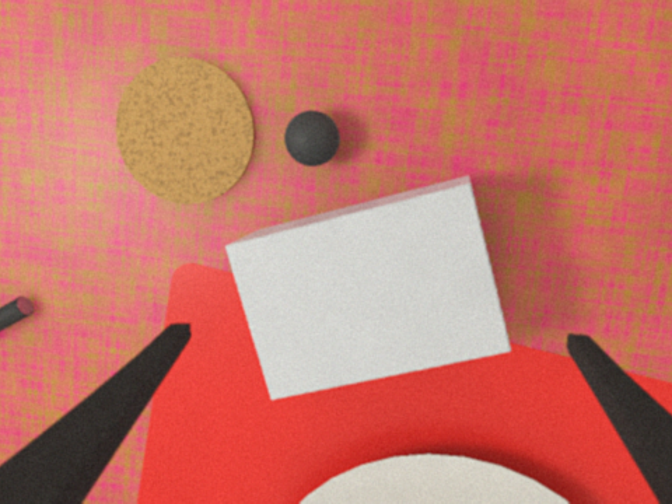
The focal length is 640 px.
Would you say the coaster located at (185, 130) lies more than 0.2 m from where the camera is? Yep.
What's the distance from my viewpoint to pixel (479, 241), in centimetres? 31.8 cm.
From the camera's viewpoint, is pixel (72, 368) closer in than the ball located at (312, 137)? Nope.
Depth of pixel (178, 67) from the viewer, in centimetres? 39.0 cm.
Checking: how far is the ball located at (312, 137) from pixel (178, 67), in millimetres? 101 mm.
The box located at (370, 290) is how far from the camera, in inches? 13.1 in.
